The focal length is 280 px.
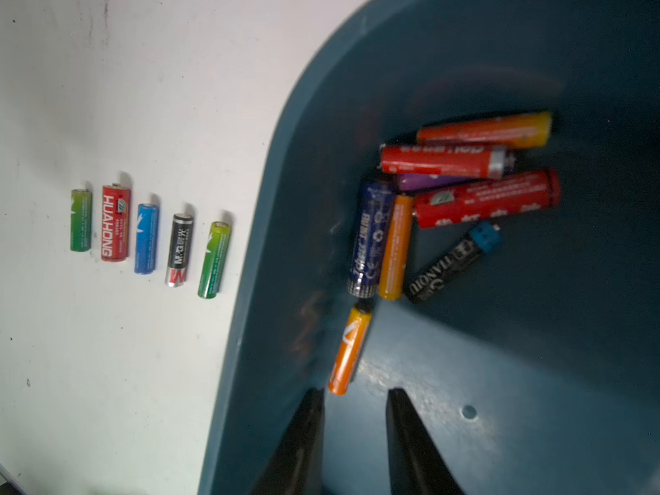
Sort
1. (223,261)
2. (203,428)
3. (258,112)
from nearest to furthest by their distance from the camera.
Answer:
(258,112) → (223,261) → (203,428)

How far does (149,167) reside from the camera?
17.6 centimetres

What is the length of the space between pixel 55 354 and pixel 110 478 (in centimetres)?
10.7

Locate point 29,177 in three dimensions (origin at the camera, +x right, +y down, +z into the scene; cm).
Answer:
(-22.9, -5.0, 22.8)

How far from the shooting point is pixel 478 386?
0.379ft

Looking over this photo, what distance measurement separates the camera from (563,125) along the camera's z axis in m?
0.09

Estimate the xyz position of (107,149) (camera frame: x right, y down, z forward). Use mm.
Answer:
(-143, -59, 189)

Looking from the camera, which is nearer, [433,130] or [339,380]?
[433,130]

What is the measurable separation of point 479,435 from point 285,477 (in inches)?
3.89

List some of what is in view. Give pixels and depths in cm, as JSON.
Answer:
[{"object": "small orange battery", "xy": [350, 350], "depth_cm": 13.1}]

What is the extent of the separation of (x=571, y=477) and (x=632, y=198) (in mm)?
103

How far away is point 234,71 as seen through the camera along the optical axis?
14.4 cm

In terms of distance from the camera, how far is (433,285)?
0.11 metres

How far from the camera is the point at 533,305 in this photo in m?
0.10

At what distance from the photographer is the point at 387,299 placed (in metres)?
0.12

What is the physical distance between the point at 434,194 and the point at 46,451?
40.7 cm

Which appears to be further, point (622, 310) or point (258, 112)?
point (258, 112)

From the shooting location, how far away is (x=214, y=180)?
15.8 cm
